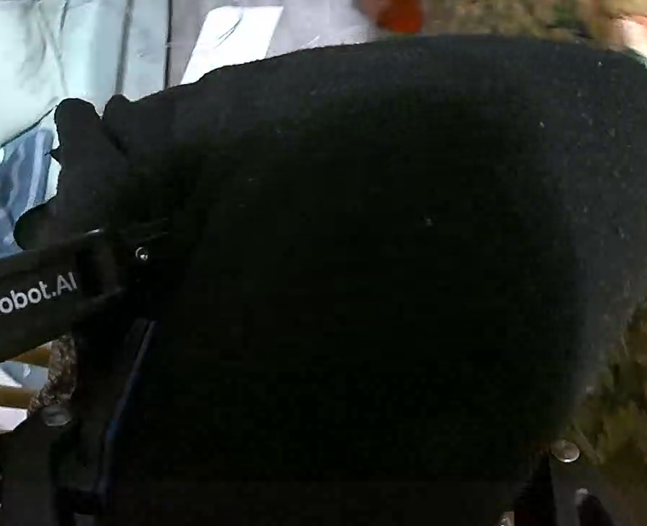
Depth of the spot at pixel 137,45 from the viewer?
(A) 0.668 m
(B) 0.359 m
A

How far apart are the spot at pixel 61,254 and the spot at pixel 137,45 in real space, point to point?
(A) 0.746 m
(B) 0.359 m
A

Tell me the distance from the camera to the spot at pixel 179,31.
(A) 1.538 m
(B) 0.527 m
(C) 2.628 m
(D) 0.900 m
D

